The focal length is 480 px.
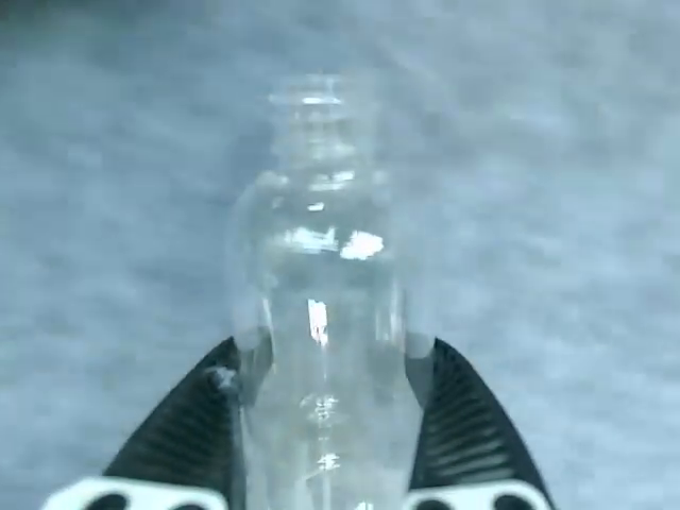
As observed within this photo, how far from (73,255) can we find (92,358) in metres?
0.030

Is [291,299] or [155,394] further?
[155,394]

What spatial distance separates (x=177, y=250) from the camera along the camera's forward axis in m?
0.116

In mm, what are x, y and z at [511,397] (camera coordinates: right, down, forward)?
(43, 39, 131)

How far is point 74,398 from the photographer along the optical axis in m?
0.134

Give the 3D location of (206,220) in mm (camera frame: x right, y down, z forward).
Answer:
(-34, -8, 113)

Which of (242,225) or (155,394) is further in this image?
(155,394)

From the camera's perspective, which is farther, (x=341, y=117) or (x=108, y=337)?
(x=108, y=337)

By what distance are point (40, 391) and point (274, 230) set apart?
86 mm

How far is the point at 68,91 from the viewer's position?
103mm

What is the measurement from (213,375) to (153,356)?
0.121ft

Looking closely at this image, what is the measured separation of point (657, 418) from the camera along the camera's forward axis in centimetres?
13.2

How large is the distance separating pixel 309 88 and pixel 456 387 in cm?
7.0

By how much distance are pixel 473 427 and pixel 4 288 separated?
0.118 meters

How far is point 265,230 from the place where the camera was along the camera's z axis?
108 mm

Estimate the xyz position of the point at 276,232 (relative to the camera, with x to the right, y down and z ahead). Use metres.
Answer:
(-0.017, -0.005, 0.108)

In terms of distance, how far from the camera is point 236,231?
113mm

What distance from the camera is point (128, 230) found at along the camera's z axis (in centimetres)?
11.5

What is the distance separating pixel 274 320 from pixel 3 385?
0.276 feet

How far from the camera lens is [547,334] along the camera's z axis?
123 mm

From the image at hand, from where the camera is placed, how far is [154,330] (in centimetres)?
12.5
